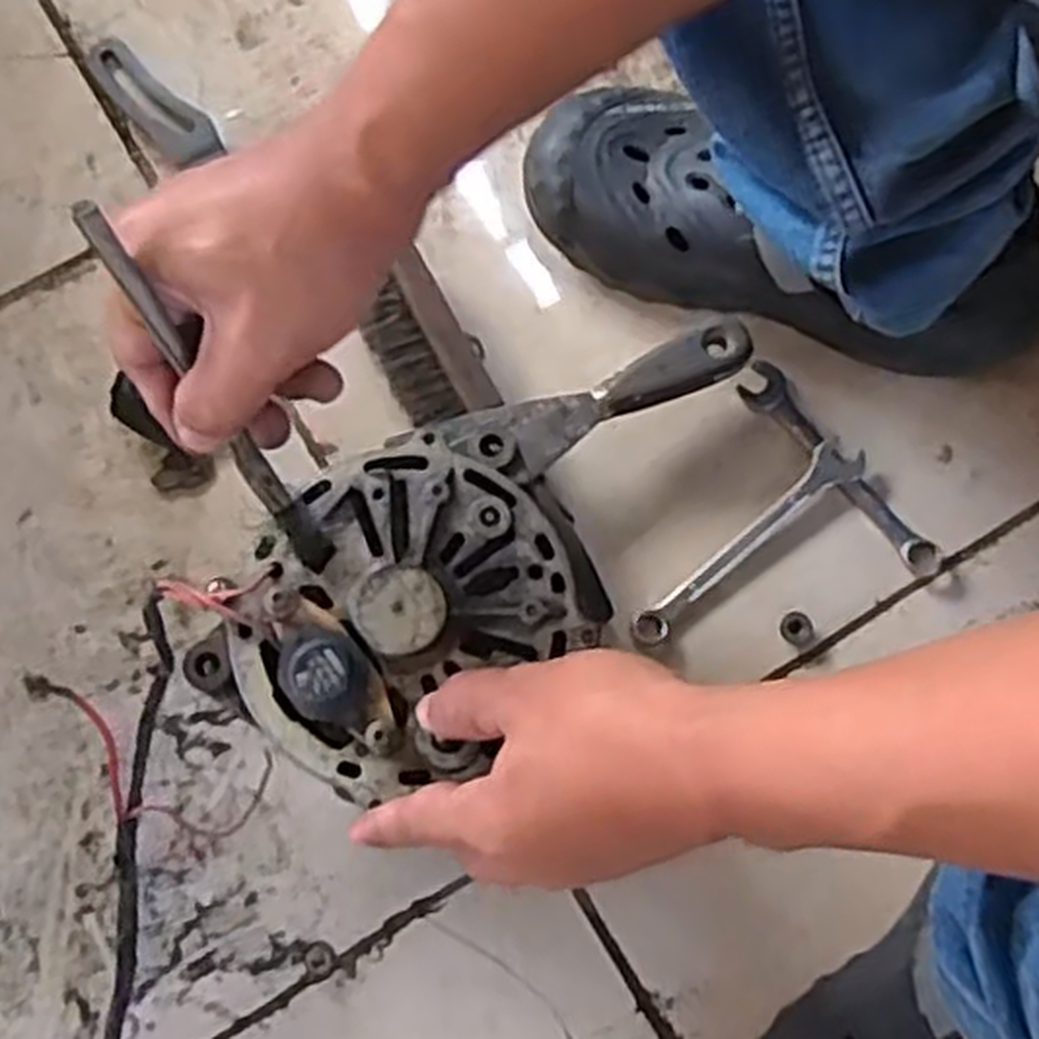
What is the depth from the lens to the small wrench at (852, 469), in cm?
61.0
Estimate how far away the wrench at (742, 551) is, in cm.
59.7
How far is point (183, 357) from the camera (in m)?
0.380
